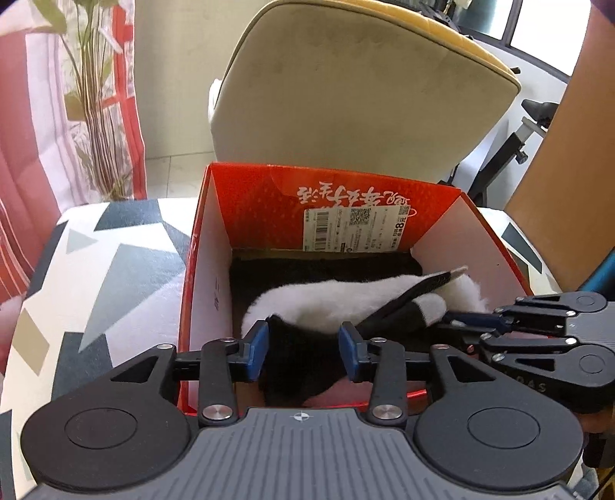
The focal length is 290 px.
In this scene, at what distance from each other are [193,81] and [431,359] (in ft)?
5.101

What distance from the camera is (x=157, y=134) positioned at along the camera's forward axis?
4.362 feet

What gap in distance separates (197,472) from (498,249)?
12.96 inches

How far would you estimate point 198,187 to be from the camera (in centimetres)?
132.0

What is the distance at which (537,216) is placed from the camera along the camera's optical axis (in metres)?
0.532

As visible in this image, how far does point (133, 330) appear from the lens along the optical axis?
26.1cm

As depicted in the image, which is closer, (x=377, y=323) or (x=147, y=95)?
(x=377, y=323)

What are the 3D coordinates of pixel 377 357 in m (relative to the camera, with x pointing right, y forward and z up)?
(0.028, 0.098, -0.035)

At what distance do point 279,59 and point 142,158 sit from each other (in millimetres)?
580

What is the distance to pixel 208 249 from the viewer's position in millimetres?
221

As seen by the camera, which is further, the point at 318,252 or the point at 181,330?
the point at 318,252

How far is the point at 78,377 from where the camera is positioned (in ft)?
0.682

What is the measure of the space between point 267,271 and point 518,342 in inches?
10.34

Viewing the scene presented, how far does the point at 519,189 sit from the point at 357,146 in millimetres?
533

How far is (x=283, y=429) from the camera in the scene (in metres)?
0.055

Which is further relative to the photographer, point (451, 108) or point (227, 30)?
point (227, 30)

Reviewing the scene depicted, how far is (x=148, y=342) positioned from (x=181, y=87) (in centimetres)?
140.8

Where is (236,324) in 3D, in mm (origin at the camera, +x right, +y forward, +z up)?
(-65, 278, -64)

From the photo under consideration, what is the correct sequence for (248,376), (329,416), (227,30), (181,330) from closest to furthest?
(329,416) < (248,376) < (181,330) < (227,30)

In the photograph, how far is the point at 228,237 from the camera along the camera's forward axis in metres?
0.325

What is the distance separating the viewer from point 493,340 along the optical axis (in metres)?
0.151

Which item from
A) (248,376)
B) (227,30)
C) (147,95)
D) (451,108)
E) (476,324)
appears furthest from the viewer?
(147,95)

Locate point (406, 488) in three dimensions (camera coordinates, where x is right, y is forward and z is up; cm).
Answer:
(1.9, 3.7, -4.1)
